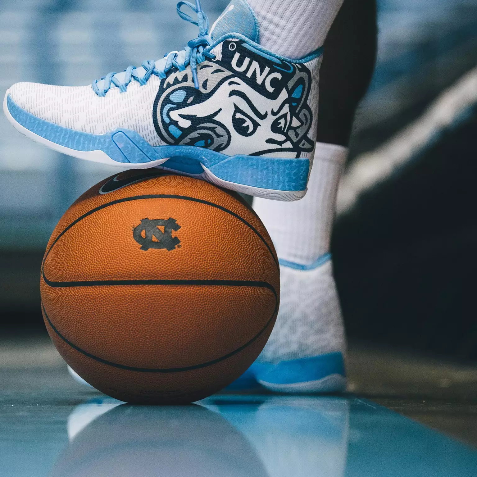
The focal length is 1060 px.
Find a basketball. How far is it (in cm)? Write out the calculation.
Location: (158, 287)
Edge pixels: (42, 270), (276, 304)
Size in pixels = √((276 − 42)² + (304 − 270)²) = 236 px
Physical size ≈ 23.6 cm
Distance from the camera = focal length × physical size ÷ size in pixels = 1060 × 23.6 ÷ 236 = 106.0 cm
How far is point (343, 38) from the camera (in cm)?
127.6
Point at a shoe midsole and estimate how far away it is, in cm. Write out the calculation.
Location: (145, 152)
Edge pixels: (7, 112), (305, 180)
Size in pixels = √((305 − 7)² + (180 − 112)²) = 306 px
Physical size ≈ 31.7 cm
Distance from the camera = focal length × physical size ÷ size in pixels = 1060 × 31.7 ÷ 306 = 109.8 cm
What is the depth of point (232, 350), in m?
1.056
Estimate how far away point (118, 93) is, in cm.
111.2
